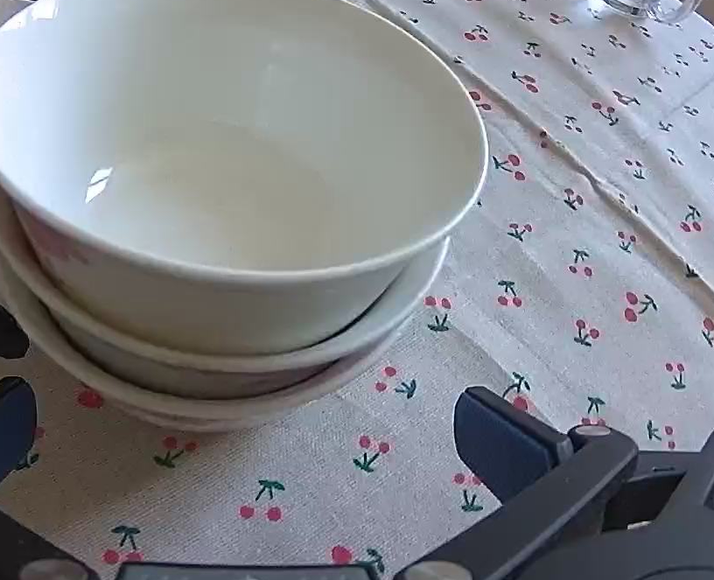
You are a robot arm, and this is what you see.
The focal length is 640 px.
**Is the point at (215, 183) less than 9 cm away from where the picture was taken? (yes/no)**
no

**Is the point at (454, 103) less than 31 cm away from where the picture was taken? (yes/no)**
yes

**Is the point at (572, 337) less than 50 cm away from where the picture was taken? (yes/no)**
yes

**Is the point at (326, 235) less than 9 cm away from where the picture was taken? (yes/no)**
no

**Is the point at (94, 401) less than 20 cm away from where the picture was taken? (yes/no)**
yes

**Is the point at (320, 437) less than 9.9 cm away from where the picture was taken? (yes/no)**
no

